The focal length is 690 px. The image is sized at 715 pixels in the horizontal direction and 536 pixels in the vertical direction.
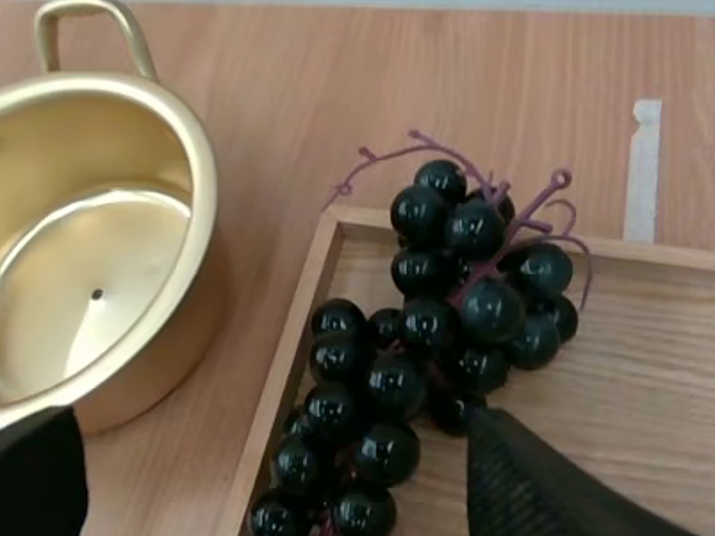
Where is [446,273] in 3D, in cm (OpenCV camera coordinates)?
(3.2, 0.2, 25.0)

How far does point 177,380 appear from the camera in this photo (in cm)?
28.8

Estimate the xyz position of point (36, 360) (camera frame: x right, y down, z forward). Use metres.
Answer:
(-0.145, 0.042, 0.311)

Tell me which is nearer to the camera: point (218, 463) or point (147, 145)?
point (218, 463)

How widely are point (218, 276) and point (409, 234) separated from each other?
89mm

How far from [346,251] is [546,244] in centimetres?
9.3

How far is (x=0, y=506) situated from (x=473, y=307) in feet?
0.517

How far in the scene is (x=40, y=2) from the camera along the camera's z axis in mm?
449

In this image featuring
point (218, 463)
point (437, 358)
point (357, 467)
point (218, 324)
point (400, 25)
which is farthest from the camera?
point (400, 25)

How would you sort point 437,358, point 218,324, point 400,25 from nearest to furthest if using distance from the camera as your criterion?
point 437,358 < point 218,324 < point 400,25

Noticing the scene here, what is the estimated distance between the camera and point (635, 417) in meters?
0.248

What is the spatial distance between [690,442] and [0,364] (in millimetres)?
288

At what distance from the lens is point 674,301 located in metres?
0.264

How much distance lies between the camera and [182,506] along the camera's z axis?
27.3cm

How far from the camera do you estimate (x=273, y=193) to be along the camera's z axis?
0.338 m

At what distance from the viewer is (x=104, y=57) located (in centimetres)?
41.0

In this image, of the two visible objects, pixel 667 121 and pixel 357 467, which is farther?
pixel 667 121

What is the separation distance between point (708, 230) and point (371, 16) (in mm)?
210

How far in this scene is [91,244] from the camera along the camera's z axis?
335mm

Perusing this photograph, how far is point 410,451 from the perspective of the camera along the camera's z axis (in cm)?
21.3

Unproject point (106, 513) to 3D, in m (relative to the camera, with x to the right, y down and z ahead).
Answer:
(-0.101, 0.099, 0.277)

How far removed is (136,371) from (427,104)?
190 millimetres
